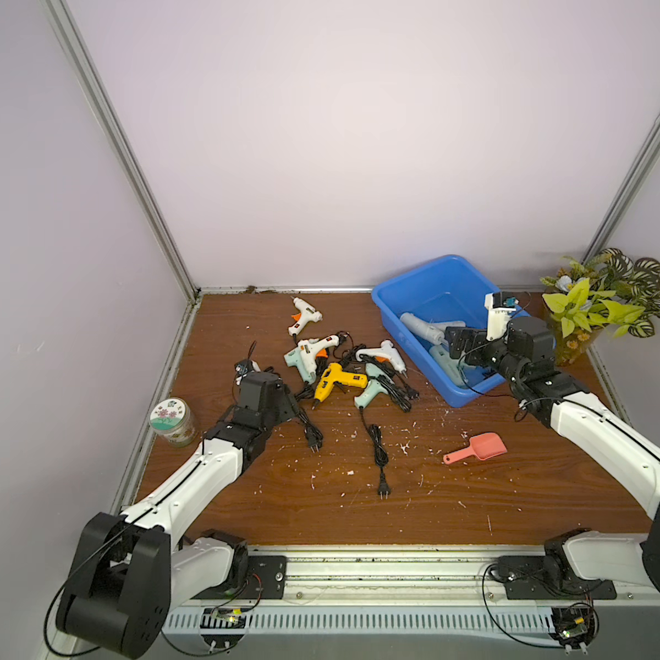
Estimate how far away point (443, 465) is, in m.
0.888
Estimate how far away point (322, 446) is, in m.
0.916
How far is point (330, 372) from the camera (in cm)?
102.3
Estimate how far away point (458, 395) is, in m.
0.872
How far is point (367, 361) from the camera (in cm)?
103.5
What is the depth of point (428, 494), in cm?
85.2
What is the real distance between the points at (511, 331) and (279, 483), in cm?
58.5
